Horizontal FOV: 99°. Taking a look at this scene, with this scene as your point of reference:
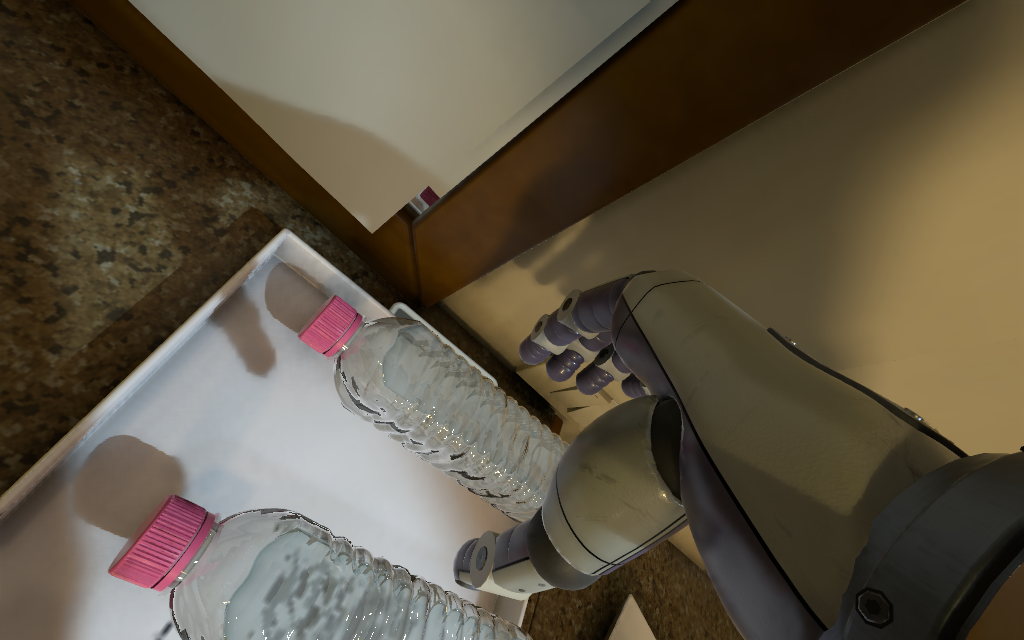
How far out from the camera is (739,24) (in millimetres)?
146

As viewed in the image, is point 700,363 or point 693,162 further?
point 693,162

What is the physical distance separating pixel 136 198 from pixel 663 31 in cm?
26.5

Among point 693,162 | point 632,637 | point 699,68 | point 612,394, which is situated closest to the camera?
point 699,68

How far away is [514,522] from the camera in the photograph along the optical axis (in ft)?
1.086

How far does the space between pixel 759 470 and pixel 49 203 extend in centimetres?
30.3

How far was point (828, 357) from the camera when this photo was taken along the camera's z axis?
25.5cm

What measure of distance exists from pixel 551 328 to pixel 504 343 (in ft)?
0.537

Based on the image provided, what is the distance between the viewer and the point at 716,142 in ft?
0.577

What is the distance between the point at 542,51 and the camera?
16.8cm

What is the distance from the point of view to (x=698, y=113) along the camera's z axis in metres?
0.169

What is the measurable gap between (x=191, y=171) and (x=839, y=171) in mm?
330

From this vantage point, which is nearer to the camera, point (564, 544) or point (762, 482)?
point (762, 482)

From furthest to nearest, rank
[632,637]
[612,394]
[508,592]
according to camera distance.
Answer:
[632,637]
[612,394]
[508,592]

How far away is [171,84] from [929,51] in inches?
13.90

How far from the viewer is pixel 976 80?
0.495ft

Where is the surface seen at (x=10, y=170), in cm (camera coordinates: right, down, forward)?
(-23.0, -6.9, 20.3)

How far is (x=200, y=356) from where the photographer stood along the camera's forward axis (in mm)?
228

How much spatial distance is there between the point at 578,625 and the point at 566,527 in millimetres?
367

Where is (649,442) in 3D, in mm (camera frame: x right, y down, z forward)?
(29, 26, 93)

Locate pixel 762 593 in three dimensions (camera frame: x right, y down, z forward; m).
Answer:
(0.037, 0.040, 0.065)

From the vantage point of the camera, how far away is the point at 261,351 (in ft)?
0.814

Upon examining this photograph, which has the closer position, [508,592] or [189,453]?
[508,592]
